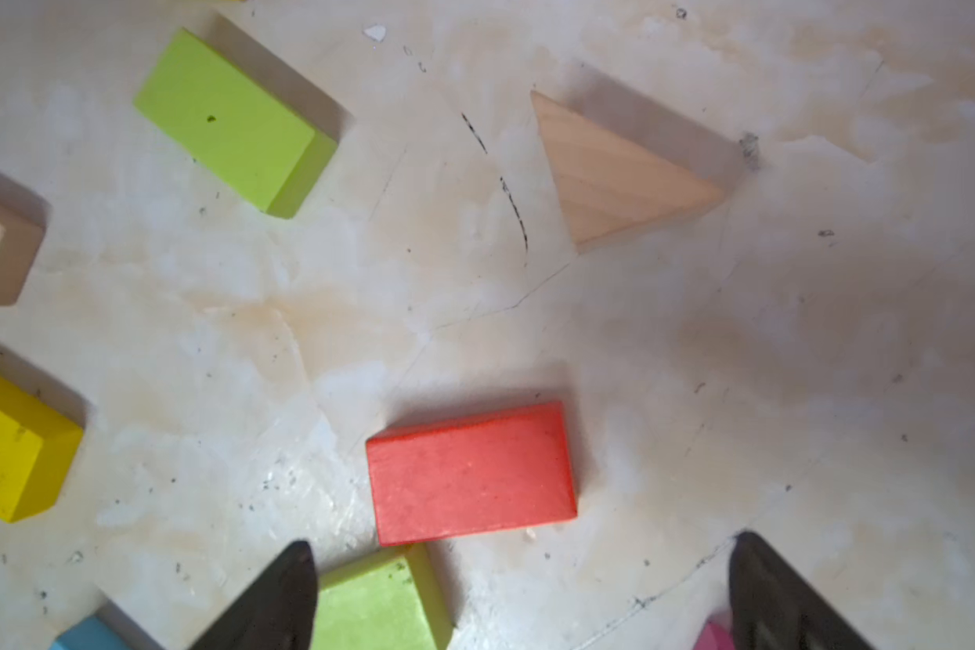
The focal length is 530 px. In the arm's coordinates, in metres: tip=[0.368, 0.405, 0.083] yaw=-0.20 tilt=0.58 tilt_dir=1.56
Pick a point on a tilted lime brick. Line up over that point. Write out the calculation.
Tilted lime brick: at (374, 620)
Spot straight below the gripper: (537, 492)
Gap right in the image ~ -0.049 m
Gap up in the image ~ -0.037 m
Image right, in the arm's axes = (cos(yaw), sin(yaw)) = (cos(-0.20), sin(-0.20)) = (0.980, -0.199)
Image up, in the arm's axes = (-sin(yaw), cos(yaw)) = (0.199, 0.980)
Move = gap right * image right + gap up * image up = -0.049 * (0.980, -0.199) + (-0.037) * (0.199, 0.980) = (-0.055, -0.027) m
Goal = tip + move = (0.368, 0.405) + (-0.055, -0.027) = (0.313, 0.378) m
Length of the move = sqrt((-0.055)**2 + (-0.027)**2) = 0.061 m
Lined up before moving (within 0.02 m)? 0.061 >= 0.02, so no
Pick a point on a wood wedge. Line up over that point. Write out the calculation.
Wood wedge: at (626, 174)
Spot straight below the gripper: (537, 492)
Gap right in the image ~ 0.024 m
Gap up in the image ~ 0.079 m
Image right, in the arm's axes = (cos(yaw), sin(yaw)) = (cos(-0.20), sin(-0.20)) = (0.980, -0.199)
Image up, in the arm's axes = (-sin(yaw), cos(yaw)) = (0.199, 0.980)
Move = gap right * image right + gap up * image up = 0.024 * (0.980, -0.199) + 0.079 * (0.199, 0.980) = (0.039, 0.073) m
Goal = tip + move = (0.368, 0.405) + (0.039, 0.073) = (0.407, 0.478) m
Length of the move = sqrt(0.039**2 + 0.073**2) = 0.083 m
Lined up before moving (within 0.02 m)? 0.083 >= 0.02, so no
